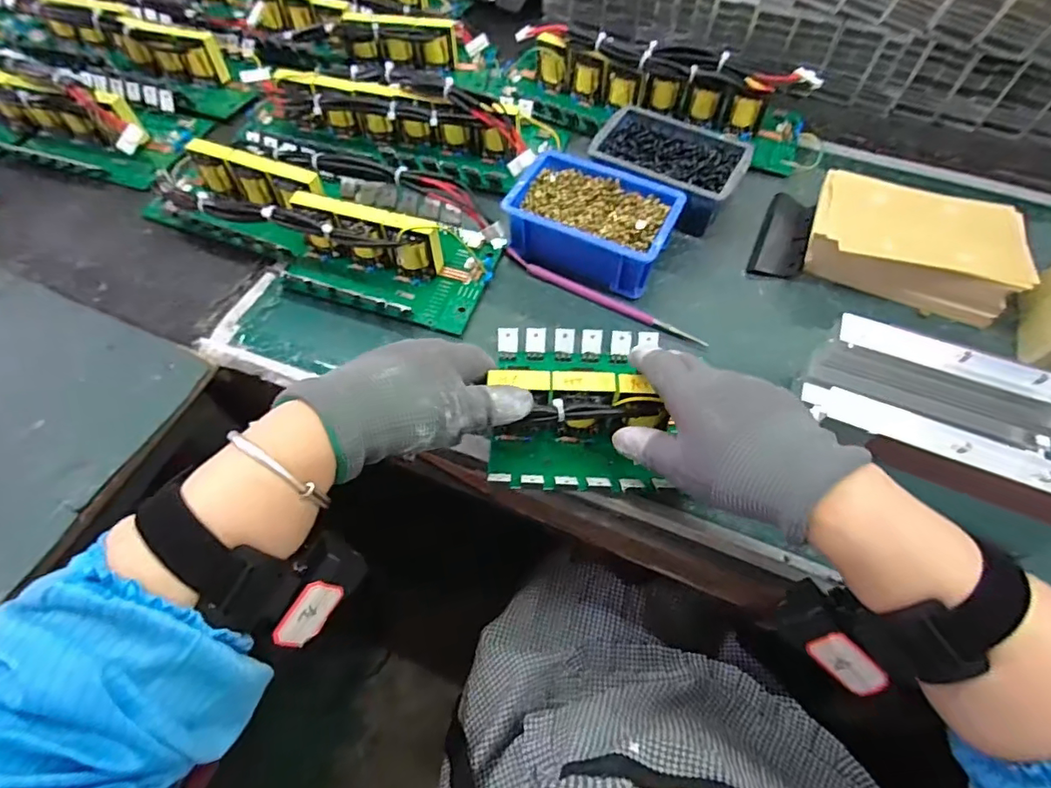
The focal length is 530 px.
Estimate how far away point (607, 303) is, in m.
0.474
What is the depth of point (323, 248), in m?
0.467
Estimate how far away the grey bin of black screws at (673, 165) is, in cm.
53.3
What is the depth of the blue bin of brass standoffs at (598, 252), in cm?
49.4
